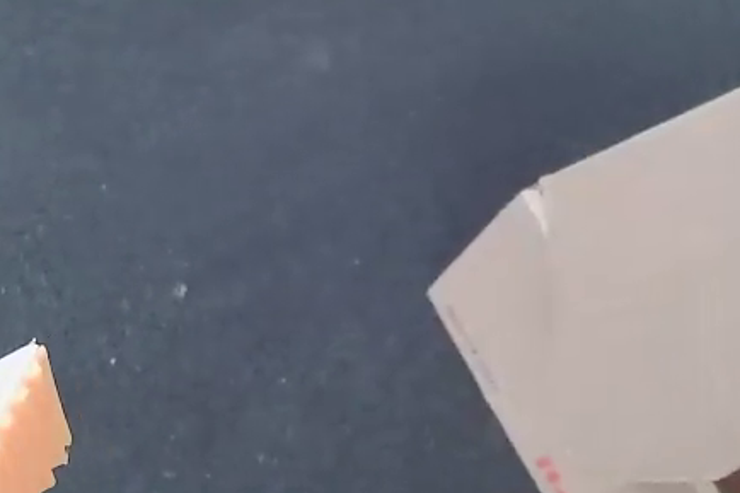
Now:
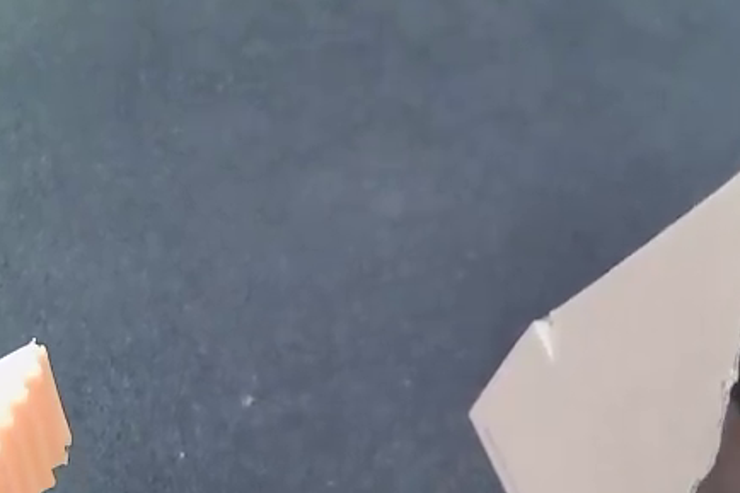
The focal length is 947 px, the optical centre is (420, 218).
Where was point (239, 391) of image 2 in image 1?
[170, 282]
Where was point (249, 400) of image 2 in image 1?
[183, 291]
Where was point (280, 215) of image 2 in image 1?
[199, 78]
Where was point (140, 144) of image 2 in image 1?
[39, 6]
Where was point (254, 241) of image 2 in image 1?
[173, 108]
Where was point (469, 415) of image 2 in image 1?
[427, 293]
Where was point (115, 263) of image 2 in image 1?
[18, 143]
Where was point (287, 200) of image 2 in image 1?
[205, 60]
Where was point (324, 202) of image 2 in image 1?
[247, 61]
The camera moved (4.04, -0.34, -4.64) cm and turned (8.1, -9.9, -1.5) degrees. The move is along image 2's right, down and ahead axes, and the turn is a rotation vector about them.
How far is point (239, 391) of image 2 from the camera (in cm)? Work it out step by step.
In image 1: (170, 282)
Lens distortion: too large to triangulate
Estimated depth ≈ 37.2 cm
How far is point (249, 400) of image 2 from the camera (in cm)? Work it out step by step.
In image 1: (183, 291)
Lens distortion: too large to triangulate
Estimated depth ≈ 37.1 cm
